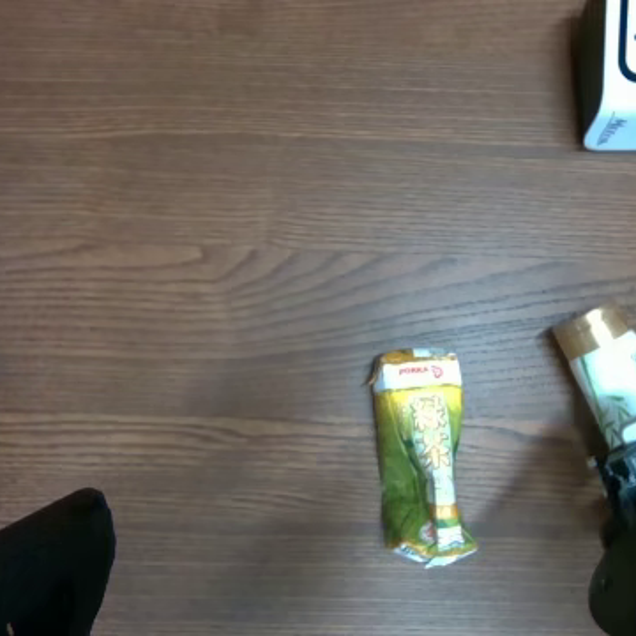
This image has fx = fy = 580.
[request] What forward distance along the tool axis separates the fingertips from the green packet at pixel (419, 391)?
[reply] I'd say 24.2 cm.
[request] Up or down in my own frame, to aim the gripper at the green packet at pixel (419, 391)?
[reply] Shift down.
